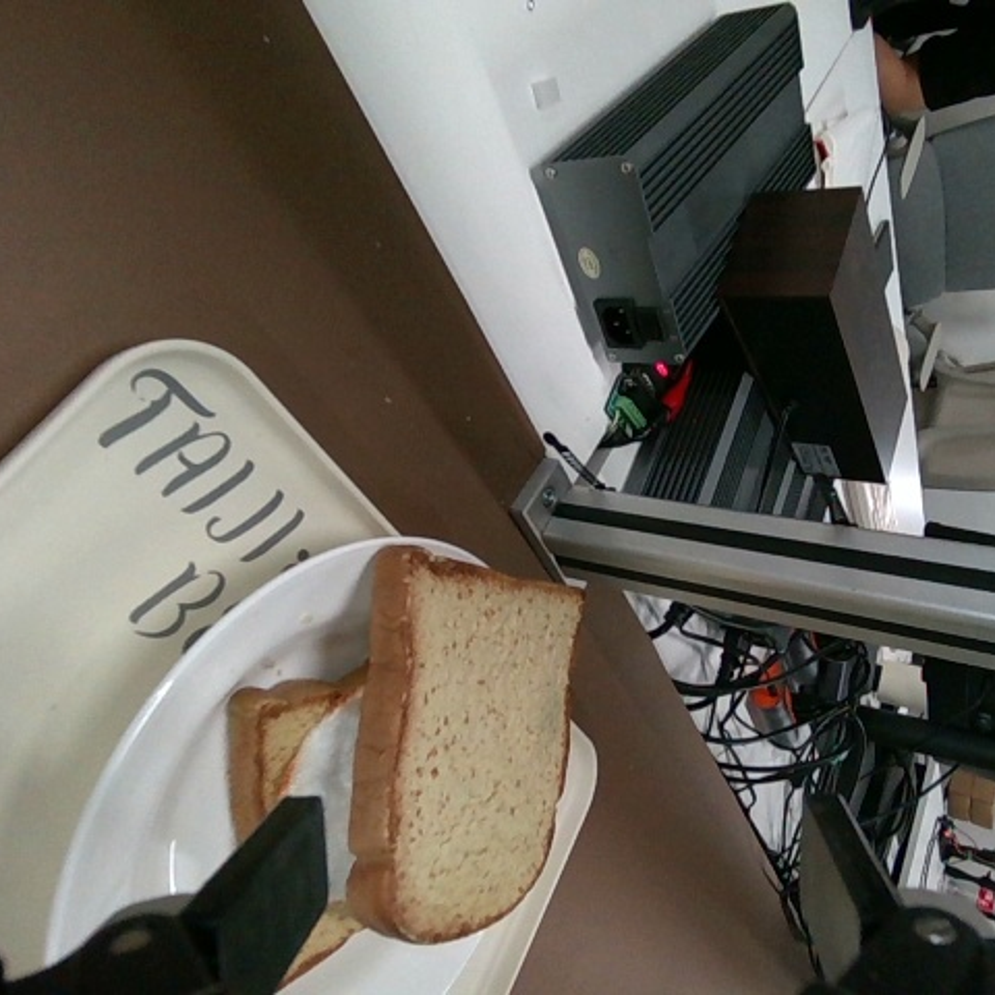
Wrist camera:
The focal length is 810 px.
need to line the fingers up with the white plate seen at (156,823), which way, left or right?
Left.
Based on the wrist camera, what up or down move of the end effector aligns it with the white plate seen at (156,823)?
5.5 centimetres down.
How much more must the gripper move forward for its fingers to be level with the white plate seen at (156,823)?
~10.2 centimetres.
